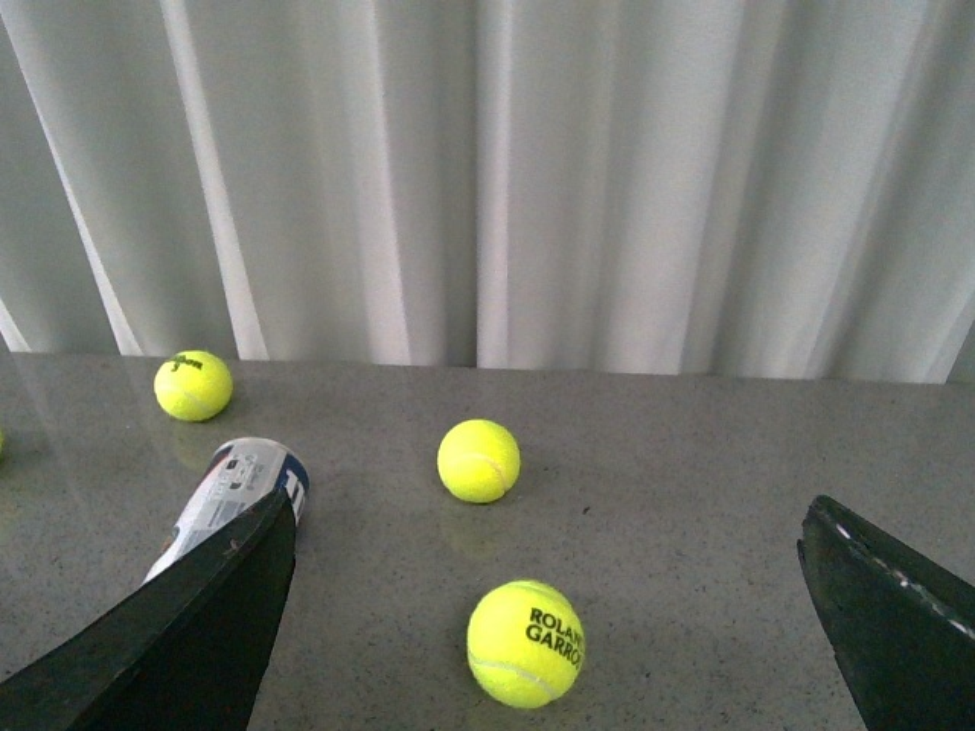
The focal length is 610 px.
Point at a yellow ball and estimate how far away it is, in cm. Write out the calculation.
Location: (526, 640)
Endpoints: (468, 644), (584, 644)
Size in the image = 584 - 468 = 116 px
Physical size: about 6.4 cm
Depth = focal length * physical size / size in the image = 610 * 6.4 / 116 = 33.7 cm
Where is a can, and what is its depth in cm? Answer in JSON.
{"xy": [249, 468], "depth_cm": 42.1}
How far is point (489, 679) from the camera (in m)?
0.322
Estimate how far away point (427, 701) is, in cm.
35.1
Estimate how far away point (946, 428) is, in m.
0.610
